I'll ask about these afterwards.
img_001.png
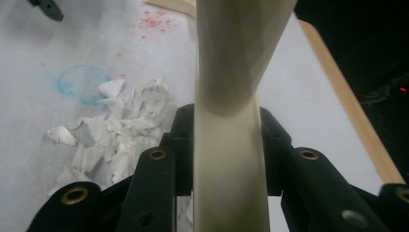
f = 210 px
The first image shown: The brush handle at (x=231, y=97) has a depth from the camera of 9 cm.
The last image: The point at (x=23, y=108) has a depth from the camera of 17 cm.
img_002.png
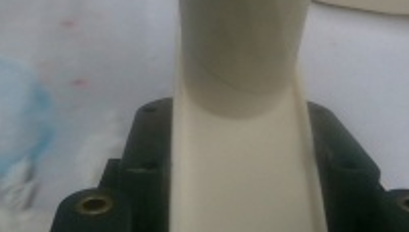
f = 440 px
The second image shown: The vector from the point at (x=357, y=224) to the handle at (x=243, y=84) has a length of 3 cm.
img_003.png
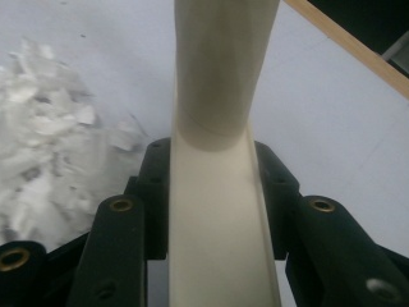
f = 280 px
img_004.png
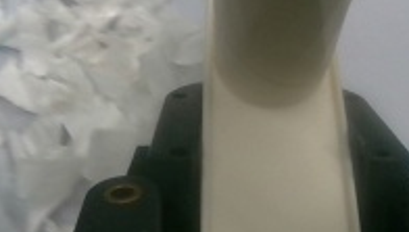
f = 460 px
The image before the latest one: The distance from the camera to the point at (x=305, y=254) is 7 cm.
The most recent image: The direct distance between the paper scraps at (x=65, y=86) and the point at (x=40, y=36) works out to 3 cm.
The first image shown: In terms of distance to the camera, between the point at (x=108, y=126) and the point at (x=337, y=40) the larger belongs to the point at (x=337, y=40).
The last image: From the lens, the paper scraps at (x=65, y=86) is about 18 cm away.
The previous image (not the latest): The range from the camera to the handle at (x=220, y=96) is 8 cm.
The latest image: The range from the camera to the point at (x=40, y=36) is 19 cm.
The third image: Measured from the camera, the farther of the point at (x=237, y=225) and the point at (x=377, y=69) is the point at (x=377, y=69).
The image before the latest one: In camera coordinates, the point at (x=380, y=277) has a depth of 5 cm.
